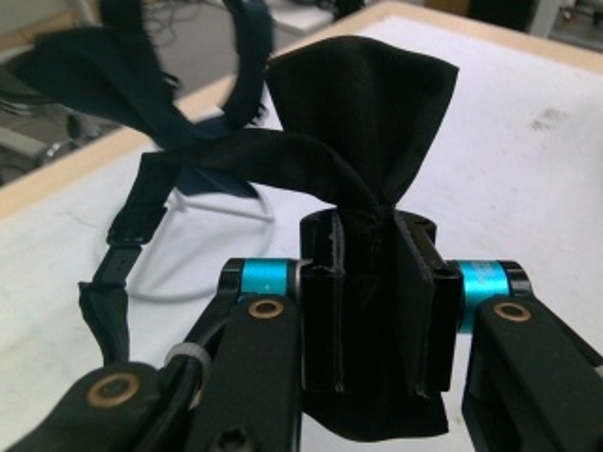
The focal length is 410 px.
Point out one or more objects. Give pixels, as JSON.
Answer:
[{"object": "dark strap", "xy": [127, 236]}]

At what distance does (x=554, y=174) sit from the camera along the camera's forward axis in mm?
358

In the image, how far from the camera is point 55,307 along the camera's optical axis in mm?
290

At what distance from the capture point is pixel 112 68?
6.06 inches

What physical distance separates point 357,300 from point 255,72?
13.2 centimetres

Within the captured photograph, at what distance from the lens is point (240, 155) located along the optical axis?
114mm

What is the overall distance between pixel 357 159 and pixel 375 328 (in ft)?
0.133

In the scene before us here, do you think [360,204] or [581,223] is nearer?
[360,204]

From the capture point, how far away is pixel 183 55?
2.048 meters

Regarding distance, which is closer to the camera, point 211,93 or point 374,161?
point 374,161

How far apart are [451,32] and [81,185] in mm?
515

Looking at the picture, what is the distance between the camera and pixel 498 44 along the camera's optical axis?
564mm

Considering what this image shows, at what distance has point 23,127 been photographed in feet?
5.207

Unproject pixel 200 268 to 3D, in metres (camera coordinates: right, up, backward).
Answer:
(-0.074, -0.031, -0.306)

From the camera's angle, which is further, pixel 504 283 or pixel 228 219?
pixel 228 219

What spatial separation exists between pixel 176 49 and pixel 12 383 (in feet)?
7.003

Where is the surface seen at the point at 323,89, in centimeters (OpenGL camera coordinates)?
(0.5, 3.3, -9.9)

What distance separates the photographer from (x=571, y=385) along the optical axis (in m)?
0.052
